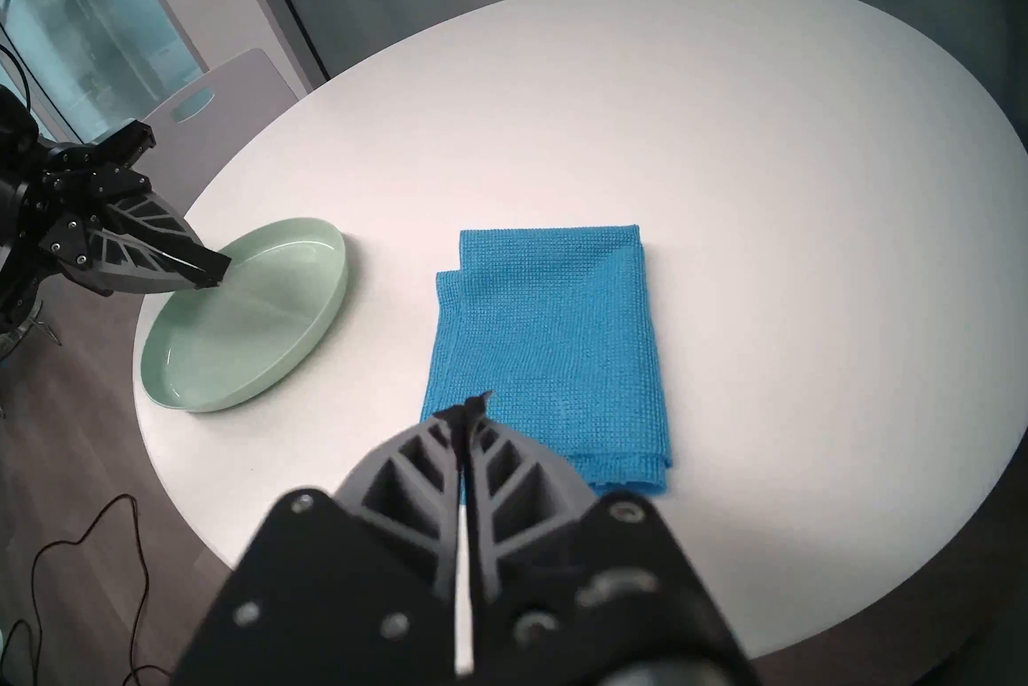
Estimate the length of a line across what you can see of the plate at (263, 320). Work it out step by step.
Real span ≈ 19.0 cm
Edges: (155, 402), (341, 233)
Span in pixels = √((341 - 155)² + (402 - 233)²) = 251 px
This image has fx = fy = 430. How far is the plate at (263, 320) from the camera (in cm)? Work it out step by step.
Distance = focal length × real span / span in pixels = 430 × 19.0 / 251 = 32.5 cm
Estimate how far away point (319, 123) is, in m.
0.582
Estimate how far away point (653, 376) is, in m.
0.185
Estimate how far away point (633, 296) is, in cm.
21.2
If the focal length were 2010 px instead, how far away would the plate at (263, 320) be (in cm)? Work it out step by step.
Distance = focal length × real span / span in pixels = 2010 × 19.0 / 251 = 152.2 cm
